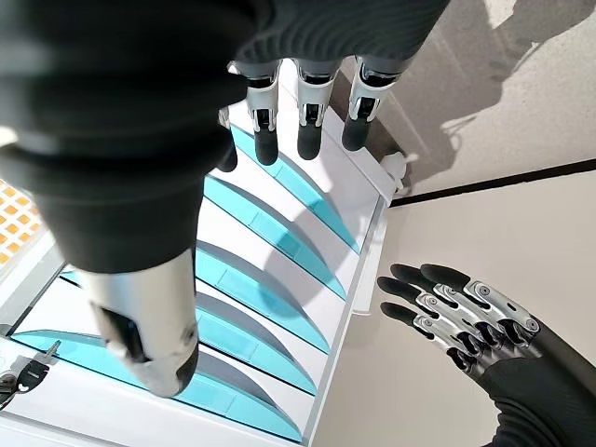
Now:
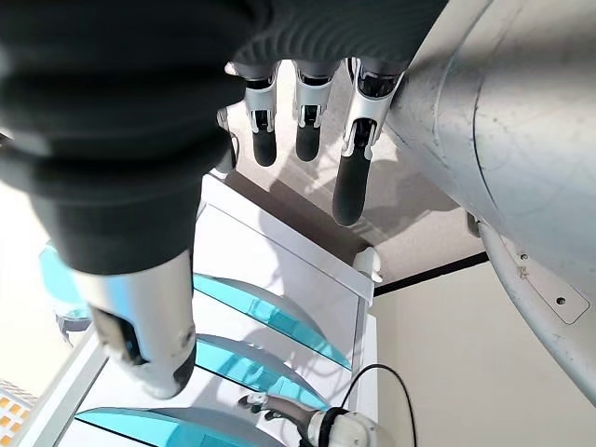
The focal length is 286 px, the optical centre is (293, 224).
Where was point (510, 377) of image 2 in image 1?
[511, 288]
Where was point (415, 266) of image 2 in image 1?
[438, 182]
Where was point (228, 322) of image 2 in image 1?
[259, 183]
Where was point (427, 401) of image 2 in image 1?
hidden
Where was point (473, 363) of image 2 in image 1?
[475, 273]
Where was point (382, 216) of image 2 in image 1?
[426, 116]
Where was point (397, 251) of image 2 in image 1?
[426, 162]
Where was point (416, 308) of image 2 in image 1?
[428, 221]
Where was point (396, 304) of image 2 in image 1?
[407, 215]
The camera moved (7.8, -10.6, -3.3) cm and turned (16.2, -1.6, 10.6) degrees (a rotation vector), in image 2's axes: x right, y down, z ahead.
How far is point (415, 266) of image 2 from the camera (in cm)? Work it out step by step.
Match in image 1: (438, 182)
Lens distortion: small
Corrected for the turn = (438, 182) rotated by (-16.2, 1.6, -10.6) degrees = (443, 236)
Disparity in y = 236 − 266 = -30 px
Pixels from centre = 236 − 224 = 12 px
Depth = (focal length × move down − pixels from centre × move ahead) ÷ disparity = (286 × (-10.6) − 12 × (-3.3)) ÷ (-30) = (-3031.6 − (-39.6)) ÷ (-30) = -2992 ÷ (-30) = 99.7 cm
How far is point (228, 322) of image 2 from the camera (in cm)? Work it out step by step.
Match in image 1: (259, 183)
Lens distortion: small
Corrected for the turn = (259, 183) rotated by (-16.2, 1.6, -10.6) degrees = (268, 270)
Disparity in y = 270 − 322 = -52 px
Pixels from centre = 270 − 224 = 46 px
Depth = (focal length × move down − pixels from centre × move ahead) ÷ disparity = (286 × (-10.6) − 46 × (-3.3)) ÷ (-52) = (-3031.6 − (-151.8)) ÷ (-52) = -2879.8 ÷ (-52) = 55.4 cm
